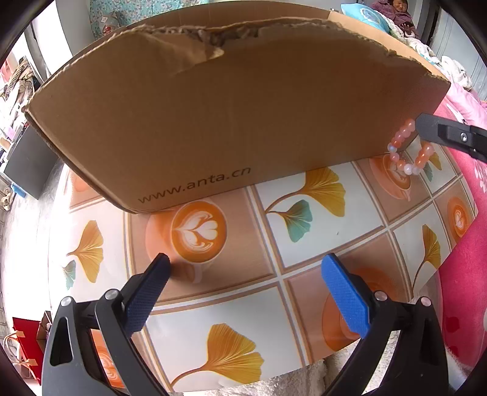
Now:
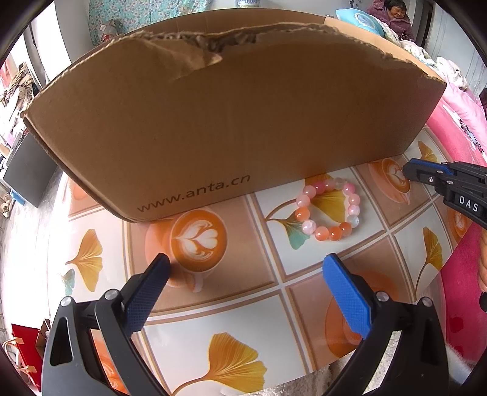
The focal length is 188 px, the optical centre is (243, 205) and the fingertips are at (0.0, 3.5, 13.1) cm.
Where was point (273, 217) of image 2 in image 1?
[273, 209]
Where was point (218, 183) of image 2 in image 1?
[218, 175]
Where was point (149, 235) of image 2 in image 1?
[150, 226]
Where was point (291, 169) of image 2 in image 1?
[292, 162]
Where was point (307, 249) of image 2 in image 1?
[306, 242]
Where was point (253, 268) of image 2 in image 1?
[252, 260]
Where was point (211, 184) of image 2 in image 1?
[212, 176]
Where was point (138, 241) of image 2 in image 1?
[139, 232]
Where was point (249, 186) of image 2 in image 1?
[249, 178]
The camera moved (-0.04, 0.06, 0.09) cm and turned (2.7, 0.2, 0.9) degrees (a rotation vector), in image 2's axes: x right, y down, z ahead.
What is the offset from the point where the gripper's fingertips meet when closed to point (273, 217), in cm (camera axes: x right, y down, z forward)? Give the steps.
In image 1: (273, 209)
Lens distortion: small
Corrected for the turn = (273, 209) rotated by (-2.7, -0.2, -0.9) degrees = (273, 217)
Disparity in x = 273 - 273 = 0 px, too small to triangulate
Estimated depth ~ 12.8 cm
Right of the camera = (x - centre x) * depth / focal length = (273 - 243) * 12.8 / 188 = 2.0 cm
Down from the camera = (y - centre y) * depth / focal length = (217 - 205) * 12.8 / 188 = 0.8 cm
Offset = (right, down, depth) - fingertips = (2.0, 0.8, 12.8) - (0.0, 3.5, 13.1) = (2.0, -2.7, -0.3) cm
Would closing now pinch that exact spot? no
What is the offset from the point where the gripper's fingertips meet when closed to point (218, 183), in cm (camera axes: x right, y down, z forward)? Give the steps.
In image 1: (218, 175)
Lens distortion: small
Corrected for the turn = (218, 175) rotated by (-2.7, -0.2, -0.9) degrees = (217, 184)
Disparity in x = 217 - 218 = -1 px, too small to triangulate
Estimated depth ~ 11.2 cm
Right of the camera = (x - centre x) * depth / focal length = (218 - 243) * 11.2 / 188 = -1.5 cm
Down from the camera = (y - centre y) * depth / focal length = (183 - 205) * 11.2 / 188 = -1.3 cm
Offset = (right, down, depth) - fingertips = (-1.5, -1.3, 11.2) - (0.0, 3.5, 13.1) = (-1.5, -4.8, -1.9) cm
Would closing now pinch that exact spot? no
